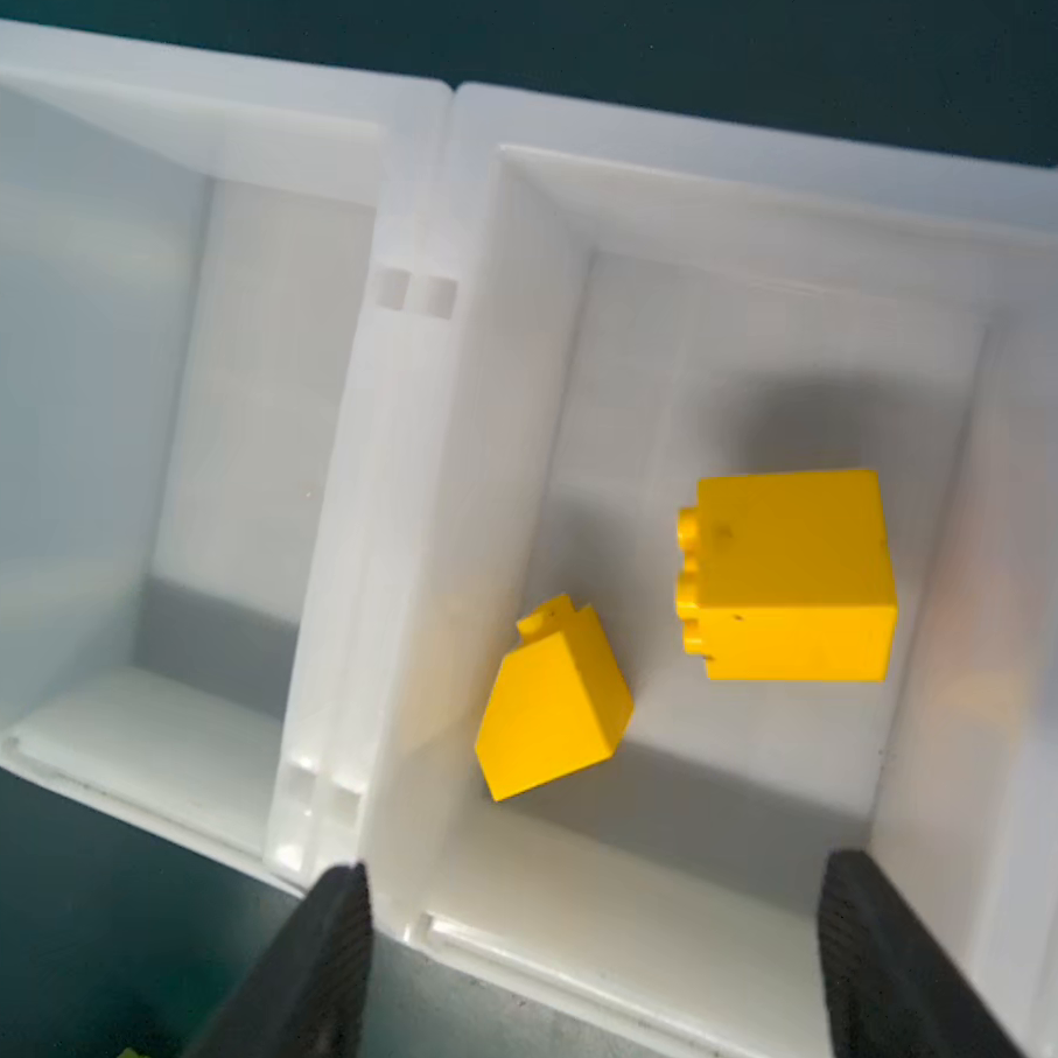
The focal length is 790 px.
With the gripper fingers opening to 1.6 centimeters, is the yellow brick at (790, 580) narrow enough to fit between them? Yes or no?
no
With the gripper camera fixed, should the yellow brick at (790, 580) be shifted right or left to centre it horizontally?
left
